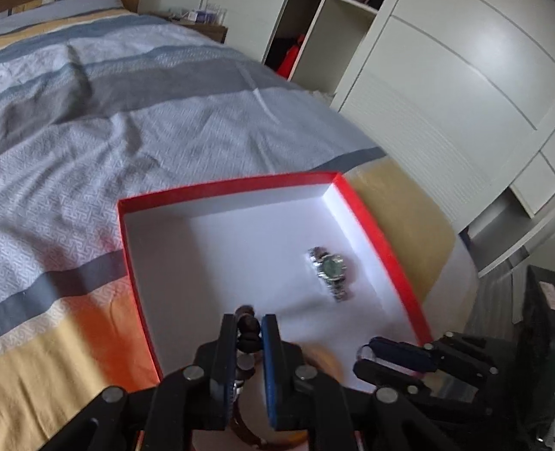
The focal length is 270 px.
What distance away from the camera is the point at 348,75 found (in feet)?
3.27

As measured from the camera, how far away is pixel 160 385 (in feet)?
0.21

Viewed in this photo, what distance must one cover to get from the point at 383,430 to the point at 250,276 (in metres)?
0.16

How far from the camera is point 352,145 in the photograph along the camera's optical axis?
0.38 metres

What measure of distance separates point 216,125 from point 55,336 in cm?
27.2

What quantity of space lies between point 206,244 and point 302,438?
0.16 m

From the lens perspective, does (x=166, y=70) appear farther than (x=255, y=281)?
Yes

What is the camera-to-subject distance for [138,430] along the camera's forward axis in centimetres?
5.3

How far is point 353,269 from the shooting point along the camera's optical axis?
24.5 centimetres

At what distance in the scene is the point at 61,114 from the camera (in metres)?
0.22

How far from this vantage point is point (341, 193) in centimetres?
26.0

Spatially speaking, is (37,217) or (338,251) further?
(338,251)

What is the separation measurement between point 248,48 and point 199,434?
1.66 m

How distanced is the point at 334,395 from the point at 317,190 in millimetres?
222

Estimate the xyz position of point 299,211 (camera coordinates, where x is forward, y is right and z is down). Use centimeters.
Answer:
(25.9, 2.1, -1.3)

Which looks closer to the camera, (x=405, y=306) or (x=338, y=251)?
(x=405, y=306)

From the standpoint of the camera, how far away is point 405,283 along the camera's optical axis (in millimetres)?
210

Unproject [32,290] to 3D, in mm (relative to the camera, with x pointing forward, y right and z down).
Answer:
(119, -169, 40)

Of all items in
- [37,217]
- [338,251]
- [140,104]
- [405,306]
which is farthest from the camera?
[140,104]

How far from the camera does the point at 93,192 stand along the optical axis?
18.7 cm

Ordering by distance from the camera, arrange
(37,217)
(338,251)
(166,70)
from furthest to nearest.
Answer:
1. (166,70)
2. (338,251)
3. (37,217)

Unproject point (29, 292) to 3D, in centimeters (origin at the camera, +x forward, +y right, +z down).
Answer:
(11.8, -17.2, 4.2)

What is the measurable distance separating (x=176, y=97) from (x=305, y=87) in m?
1.27
